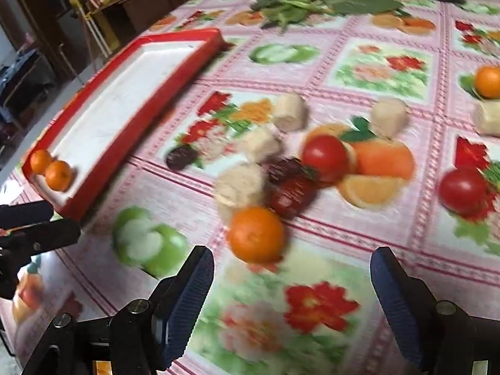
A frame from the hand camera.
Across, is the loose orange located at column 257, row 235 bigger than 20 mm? Yep
